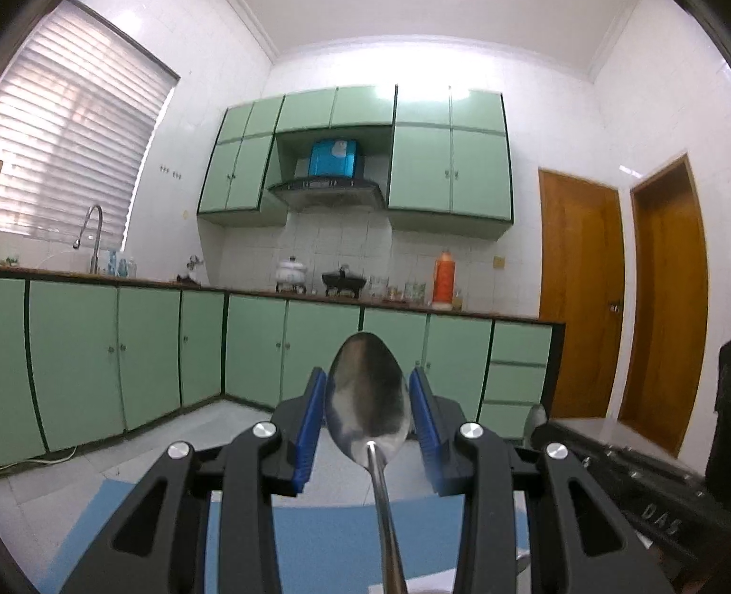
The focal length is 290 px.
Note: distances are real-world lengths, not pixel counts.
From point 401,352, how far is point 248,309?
1.008 meters

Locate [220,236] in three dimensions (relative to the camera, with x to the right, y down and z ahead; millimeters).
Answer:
(-1327, -560, 2414)

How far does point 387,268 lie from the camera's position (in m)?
2.167

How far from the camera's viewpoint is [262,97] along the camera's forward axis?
2.512 meters

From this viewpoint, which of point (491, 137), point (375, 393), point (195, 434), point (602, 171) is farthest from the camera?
point (602, 171)

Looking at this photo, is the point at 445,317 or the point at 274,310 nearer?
the point at 445,317

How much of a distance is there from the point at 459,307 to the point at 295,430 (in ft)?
5.651

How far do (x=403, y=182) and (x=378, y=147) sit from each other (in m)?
0.601

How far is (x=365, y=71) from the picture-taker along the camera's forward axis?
2283mm

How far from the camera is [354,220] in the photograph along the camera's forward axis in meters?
2.238

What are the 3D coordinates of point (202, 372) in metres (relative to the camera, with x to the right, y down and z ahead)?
(-1.039, 0.473, 1.606)

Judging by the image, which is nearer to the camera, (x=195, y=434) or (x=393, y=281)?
(x=195, y=434)

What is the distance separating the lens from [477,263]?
2040mm

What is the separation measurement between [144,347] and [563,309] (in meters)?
2.746

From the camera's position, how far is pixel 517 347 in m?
1.446

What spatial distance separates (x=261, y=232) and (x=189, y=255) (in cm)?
66.5

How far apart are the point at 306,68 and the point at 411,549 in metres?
3.610

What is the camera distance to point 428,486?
42.36 inches

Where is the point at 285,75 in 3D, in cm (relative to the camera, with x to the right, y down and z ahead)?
(-89.3, -246.9, 247.2)

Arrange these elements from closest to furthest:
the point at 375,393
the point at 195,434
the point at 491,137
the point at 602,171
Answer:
1. the point at 375,393
2. the point at 195,434
3. the point at 491,137
4. the point at 602,171

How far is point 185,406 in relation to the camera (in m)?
1.421

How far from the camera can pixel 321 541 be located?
0.242 metres

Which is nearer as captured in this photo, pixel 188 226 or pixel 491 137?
pixel 491 137
